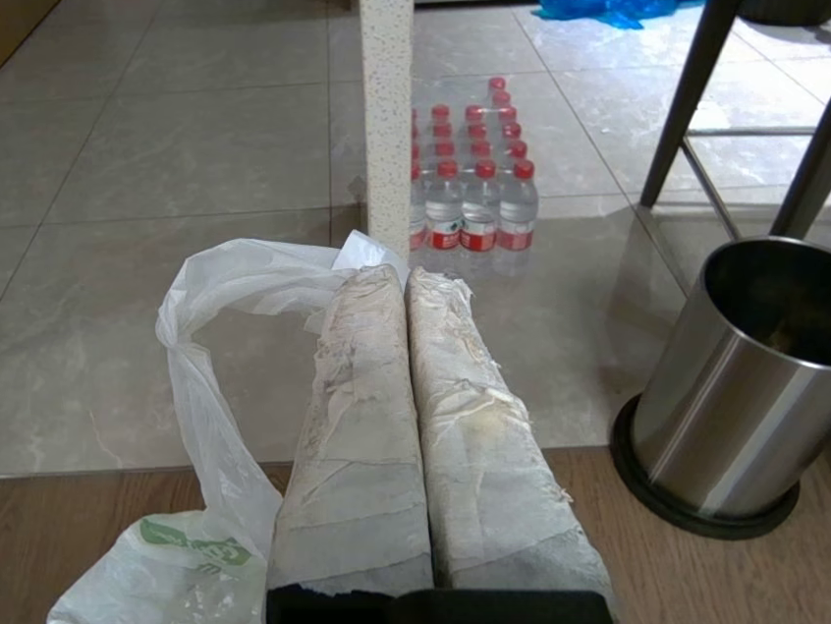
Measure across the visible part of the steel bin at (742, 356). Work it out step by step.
Real span: about 19.8 cm
Opposite edges: (685, 304), (830, 437)
Apparent span = sqrt((830 - 685)^2 + (437 - 304)^2) = 197 px
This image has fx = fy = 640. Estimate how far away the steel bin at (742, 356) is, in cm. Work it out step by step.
Distance from the camera = focal length * real span / apparent span = 640 * 19.8 / 197 = 64.3 cm
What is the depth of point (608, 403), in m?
0.928
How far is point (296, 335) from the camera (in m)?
1.056
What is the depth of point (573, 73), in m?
1.739
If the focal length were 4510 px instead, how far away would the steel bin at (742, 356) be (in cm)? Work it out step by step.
Distance from the camera = focal length * real span / apparent span = 4510 * 19.8 / 197 = 453.3 cm
